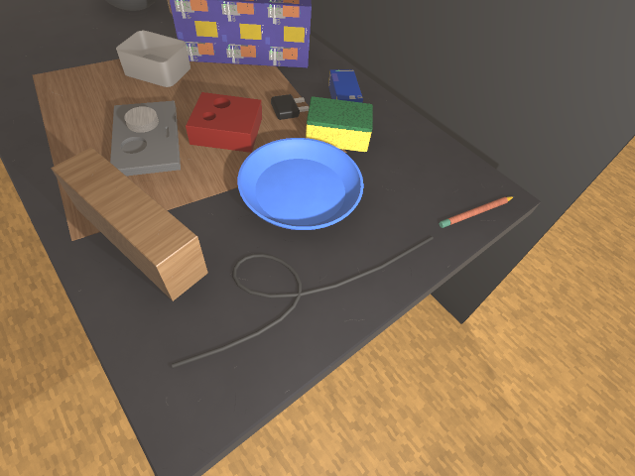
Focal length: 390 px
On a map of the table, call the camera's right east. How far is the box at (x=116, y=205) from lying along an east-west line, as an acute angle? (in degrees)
40
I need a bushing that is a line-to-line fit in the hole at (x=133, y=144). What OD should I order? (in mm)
32
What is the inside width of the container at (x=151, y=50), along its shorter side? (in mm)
66
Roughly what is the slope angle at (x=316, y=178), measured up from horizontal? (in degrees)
0
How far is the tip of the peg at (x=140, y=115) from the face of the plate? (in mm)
11
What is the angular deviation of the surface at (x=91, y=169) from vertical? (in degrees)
90
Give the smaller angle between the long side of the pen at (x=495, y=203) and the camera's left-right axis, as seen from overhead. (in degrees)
26
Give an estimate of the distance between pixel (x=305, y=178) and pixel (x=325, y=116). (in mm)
92
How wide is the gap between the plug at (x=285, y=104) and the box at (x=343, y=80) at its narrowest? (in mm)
41
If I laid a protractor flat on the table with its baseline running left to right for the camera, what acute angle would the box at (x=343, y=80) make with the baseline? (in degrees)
83
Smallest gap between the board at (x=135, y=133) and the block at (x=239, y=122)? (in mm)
14
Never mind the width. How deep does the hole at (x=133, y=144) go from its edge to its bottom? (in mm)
6
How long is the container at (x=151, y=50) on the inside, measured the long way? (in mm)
82
